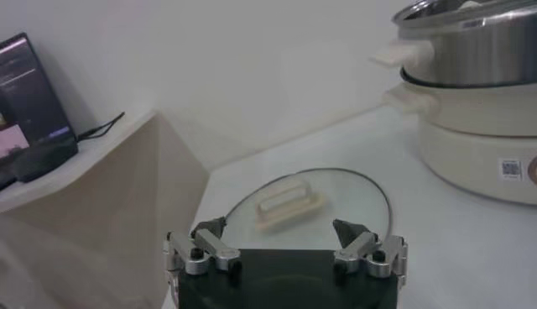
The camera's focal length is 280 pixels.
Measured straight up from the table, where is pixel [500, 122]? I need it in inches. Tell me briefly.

Its height is 4.3 in.

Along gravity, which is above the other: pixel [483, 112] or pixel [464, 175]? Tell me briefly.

It's pixel [483, 112].

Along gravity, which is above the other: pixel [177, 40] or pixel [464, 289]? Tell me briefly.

Pixel [177, 40] is higher.

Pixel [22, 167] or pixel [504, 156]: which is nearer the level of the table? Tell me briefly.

Pixel [504, 156] is lower.

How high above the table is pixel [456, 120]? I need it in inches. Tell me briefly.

Its height is 4.2 in.

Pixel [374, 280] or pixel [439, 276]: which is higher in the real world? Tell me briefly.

It's pixel [374, 280].

